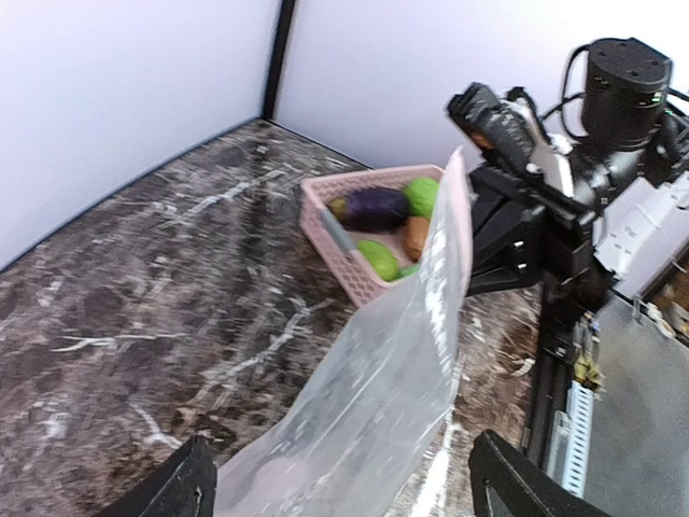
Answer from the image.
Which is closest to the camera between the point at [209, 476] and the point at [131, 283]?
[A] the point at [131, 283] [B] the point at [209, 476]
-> B
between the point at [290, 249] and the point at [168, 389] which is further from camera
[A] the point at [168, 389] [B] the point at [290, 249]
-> B
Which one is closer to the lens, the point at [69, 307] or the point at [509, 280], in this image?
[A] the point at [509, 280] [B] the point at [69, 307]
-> A
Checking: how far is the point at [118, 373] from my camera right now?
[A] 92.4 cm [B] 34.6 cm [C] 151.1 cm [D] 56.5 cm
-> B
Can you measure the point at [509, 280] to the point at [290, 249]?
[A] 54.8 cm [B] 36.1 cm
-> B
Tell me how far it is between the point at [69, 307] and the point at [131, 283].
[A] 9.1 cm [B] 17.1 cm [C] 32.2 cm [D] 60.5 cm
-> A
